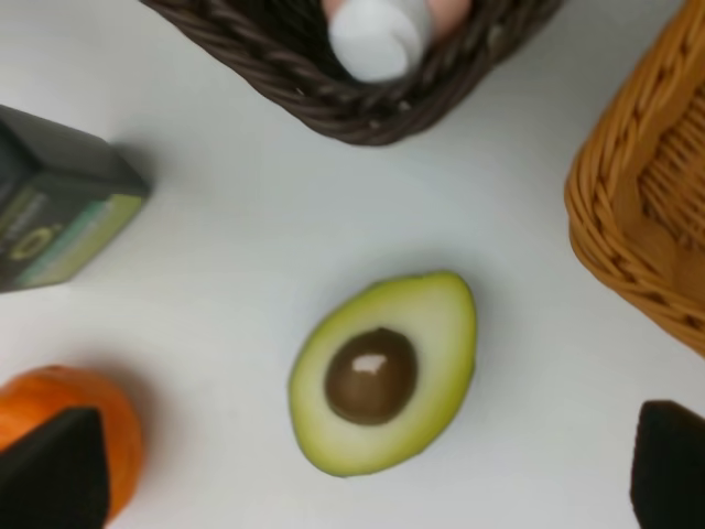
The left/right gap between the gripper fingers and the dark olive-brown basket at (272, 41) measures 0.028 m left.
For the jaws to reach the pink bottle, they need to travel 0.004 m right, 0.061 m up and 0.112 m forward.
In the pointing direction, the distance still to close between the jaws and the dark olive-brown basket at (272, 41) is 0.117 m.
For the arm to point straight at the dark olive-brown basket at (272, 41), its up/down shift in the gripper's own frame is 0.060 m up.
